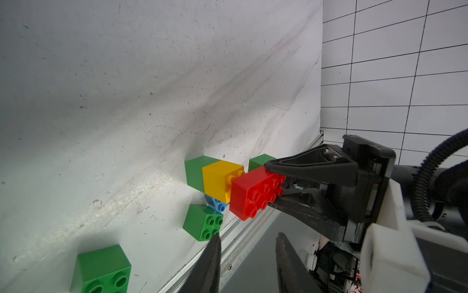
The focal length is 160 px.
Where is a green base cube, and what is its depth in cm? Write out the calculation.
Location: (194, 165)
Edges: (190, 185), (204, 156)
Apparent size = √((204 − 190)² + (185 − 156)²) = 32 px
True size ≈ 4.1 cm
Depth = focal length × true size / apparent size = 160 × 4.1 / 32 = 20.5 cm
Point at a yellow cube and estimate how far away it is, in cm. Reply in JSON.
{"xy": [220, 172], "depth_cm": 18.0}
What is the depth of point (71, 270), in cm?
14.5
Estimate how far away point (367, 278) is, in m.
0.095
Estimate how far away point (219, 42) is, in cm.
23.9
